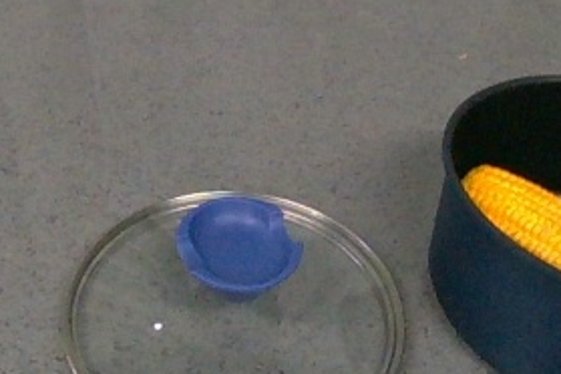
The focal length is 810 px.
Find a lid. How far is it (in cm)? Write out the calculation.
Pixel: (210, 370)
Edges: (69, 327), (403, 327)
Apparent size = 403 − 69 = 334 px
Real size ≈ 16.5 cm
Distance = focal length × real size ÷ apparent size = 810 × 16.5 ÷ 334 = 40.0 cm
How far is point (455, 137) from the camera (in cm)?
40.4
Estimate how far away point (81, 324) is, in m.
0.398
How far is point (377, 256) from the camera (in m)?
0.437
